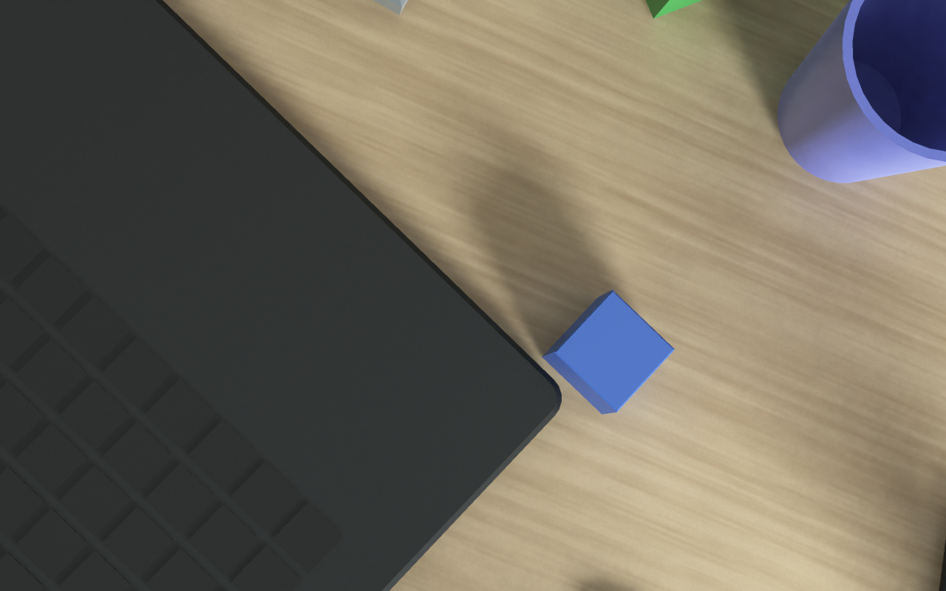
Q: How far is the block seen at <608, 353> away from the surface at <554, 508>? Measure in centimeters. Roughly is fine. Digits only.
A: 6
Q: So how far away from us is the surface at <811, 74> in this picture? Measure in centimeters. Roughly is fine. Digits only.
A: 57
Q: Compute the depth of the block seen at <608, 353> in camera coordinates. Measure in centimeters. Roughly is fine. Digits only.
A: 58
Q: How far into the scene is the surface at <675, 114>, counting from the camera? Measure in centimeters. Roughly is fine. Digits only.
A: 62
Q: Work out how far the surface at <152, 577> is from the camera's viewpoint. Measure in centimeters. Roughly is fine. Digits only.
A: 57
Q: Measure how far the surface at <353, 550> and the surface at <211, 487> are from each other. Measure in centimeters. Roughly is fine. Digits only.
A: 5
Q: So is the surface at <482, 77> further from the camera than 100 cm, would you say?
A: no
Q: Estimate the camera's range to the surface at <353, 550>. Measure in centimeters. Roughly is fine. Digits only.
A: 58
